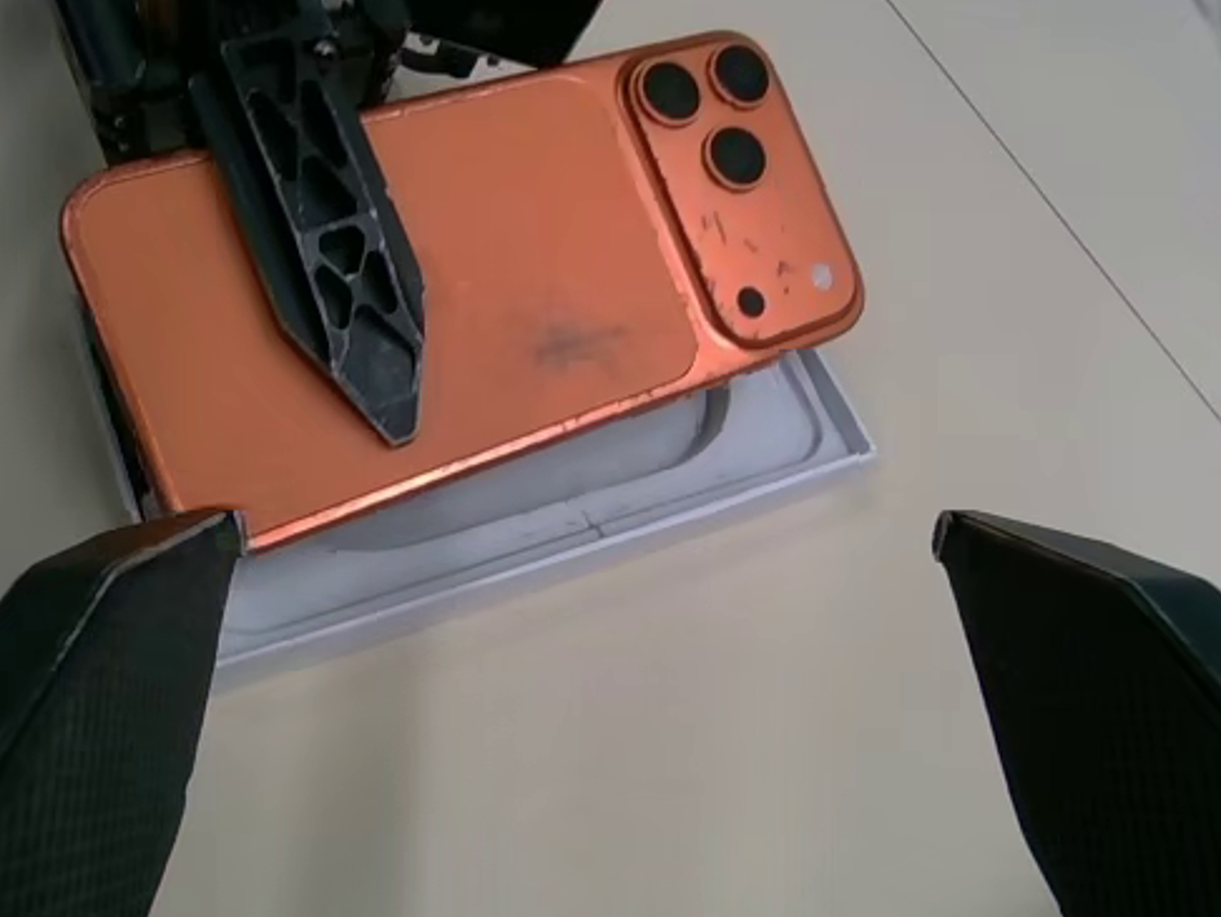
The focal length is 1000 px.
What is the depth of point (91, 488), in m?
0.23
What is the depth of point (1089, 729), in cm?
7.5
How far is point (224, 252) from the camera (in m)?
0.19
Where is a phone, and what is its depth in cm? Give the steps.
Position in the image: (619, 217)
Endpoints: (401, 105), (523, 451)
Size in the image = √((523 - 401)² + (451 - 105)²) = 367 px
Actual size ≈ 7.6 cm
Distance = focal length × actual size / size in the image = 1000 × 7.6 / 367 = 20.7 cm
